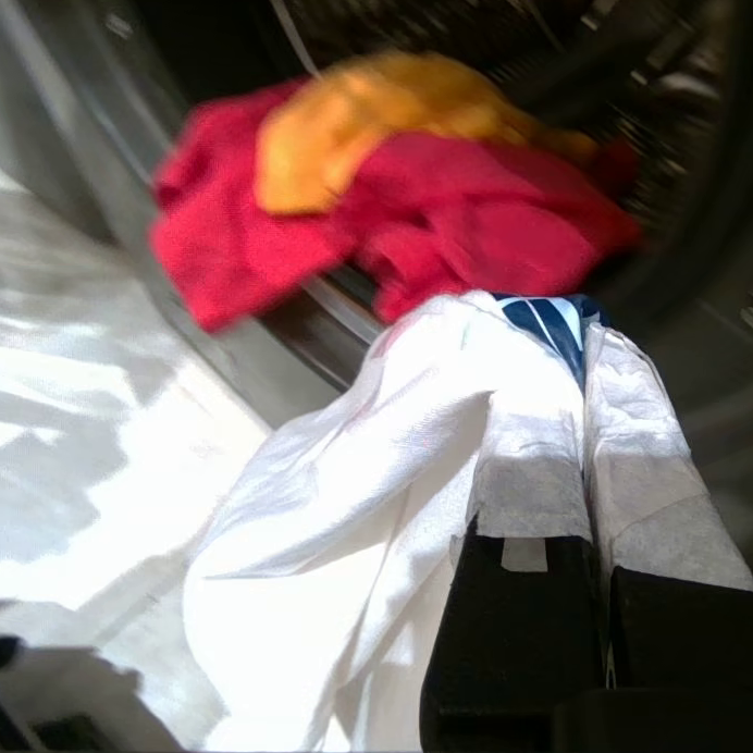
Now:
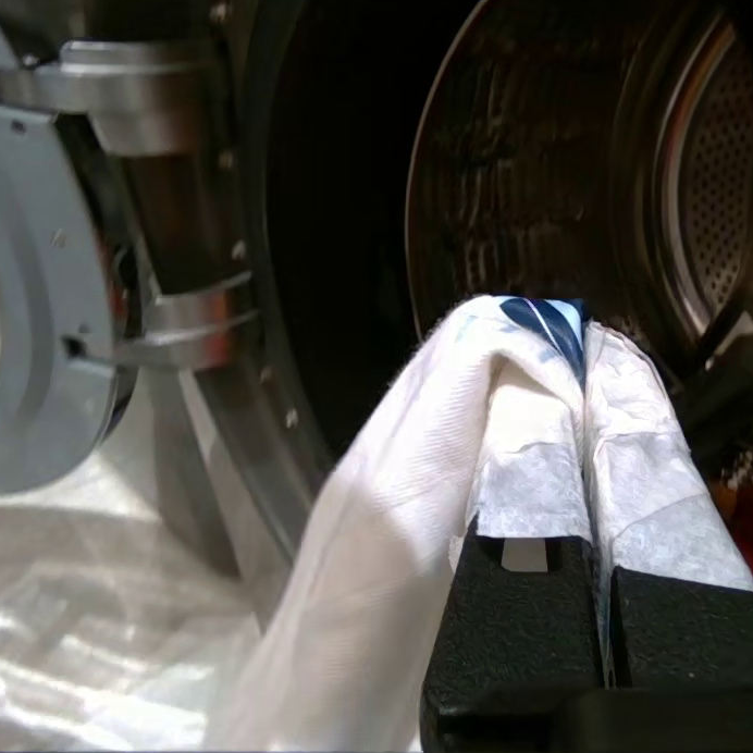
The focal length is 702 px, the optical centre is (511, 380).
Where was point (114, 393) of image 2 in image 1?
out of view
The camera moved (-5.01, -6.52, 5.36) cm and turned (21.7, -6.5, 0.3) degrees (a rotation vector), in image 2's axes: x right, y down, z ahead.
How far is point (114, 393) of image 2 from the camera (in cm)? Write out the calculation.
Same point in image 1: out of view, so can't triangulate
Estimated depth ≈ 46.0 cm
